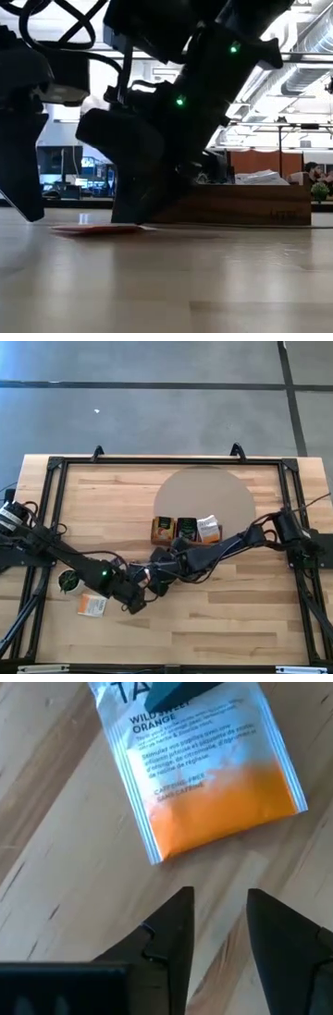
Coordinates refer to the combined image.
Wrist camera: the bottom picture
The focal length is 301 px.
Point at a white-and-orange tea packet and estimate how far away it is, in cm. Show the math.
Pixel: (206, 770)
Edges: (119, 774), (273, 719)
Size in the image = √((273 - 119)² + (774 - 719)²) = 164 px
Physical size ≈ 6.4 cm
Depth = focal length × physical size / size in the image = 301 × 6.4 / 164 = 11.7 cm
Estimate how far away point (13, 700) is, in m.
0.122
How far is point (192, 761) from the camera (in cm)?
11.5
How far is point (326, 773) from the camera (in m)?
0.129
